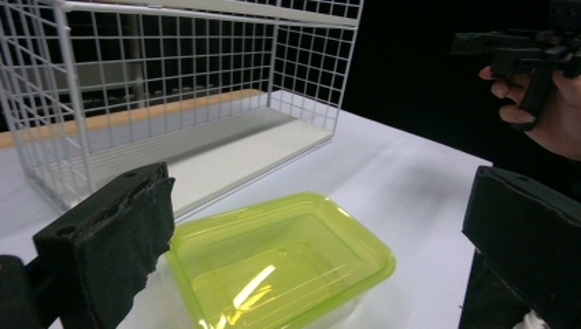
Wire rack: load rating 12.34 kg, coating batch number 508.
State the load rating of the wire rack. 12.34 kg
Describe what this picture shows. A plastic container with a translucent yellow-green lid sits on a white table between two dark gripper fingers, with a white wire rack behind it and a hand holding a black device at the right.
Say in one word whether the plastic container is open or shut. Shut
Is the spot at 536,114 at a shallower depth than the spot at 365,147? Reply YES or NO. YES.
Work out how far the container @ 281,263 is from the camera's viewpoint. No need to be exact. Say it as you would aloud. Twenty-six centimetres.
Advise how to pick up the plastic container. Grip it gently by its opposite sides and keep it level, without squeezing hard enough to bend the plastic.
